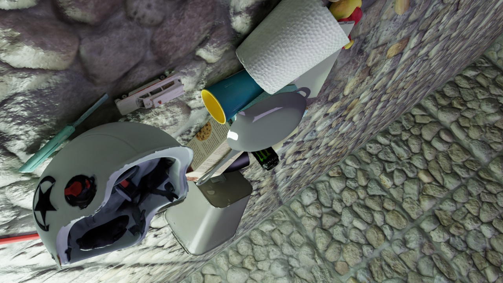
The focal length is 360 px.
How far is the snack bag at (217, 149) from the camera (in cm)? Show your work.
Endpoints: (212, 119), (212, 176)
Actual size ≈ 13.9 cm
Size in pixels = 176 − 119 = 57 px
Distance = focal length × actual size ÷ size in pixels = 360 × 13.9 ÷ 57 = 87.8 cm
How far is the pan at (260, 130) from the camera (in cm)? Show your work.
Endpoints: (196, 184), (309, 89)
Actual size ≈ 32.9 cm
Size in pixels = √((309 − 196)² + (184 − 89)²) = 148 px
Distance = focal length × actual size ÷ size in pixels = 360 × 32.9 ÷ 148 = 80.0 cm
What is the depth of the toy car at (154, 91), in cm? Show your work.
Endpoints: (119, 111), (181, 80)
Actual size ≈ 11.3 cm
Size in pixels = √((181 − 119)² + (111 − 80)²) = 69 px
Distance = focal length × actual size ÷ size in pixels = 360 × 11.3 ÷ 69 = 59.0 cm
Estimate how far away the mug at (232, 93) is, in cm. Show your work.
Endpoints: (208, 111), (251, 76)
Actual size ≈ 11.0 cm
Size in pixels = √((251 − 208)² + (111 − 76)²) = 55 px
Distance = focal length × actual size ÷ size in pixels = 360 × 11.0 ÷ 55 = 72.0 cm
